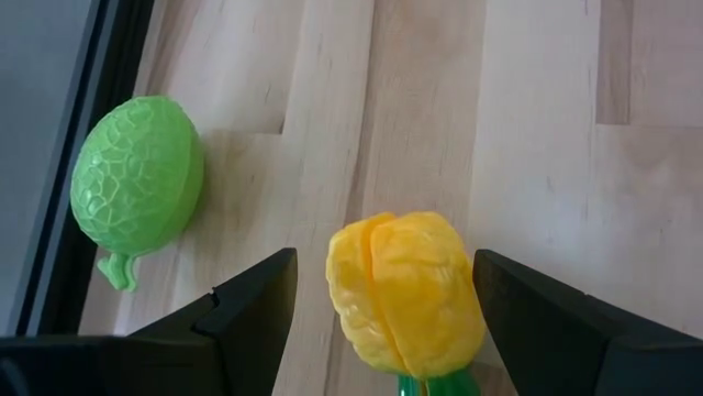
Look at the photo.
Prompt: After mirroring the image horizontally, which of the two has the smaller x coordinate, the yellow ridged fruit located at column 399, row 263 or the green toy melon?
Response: the yellow ridged fruit

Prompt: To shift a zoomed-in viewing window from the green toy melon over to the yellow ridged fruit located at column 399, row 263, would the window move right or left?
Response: right

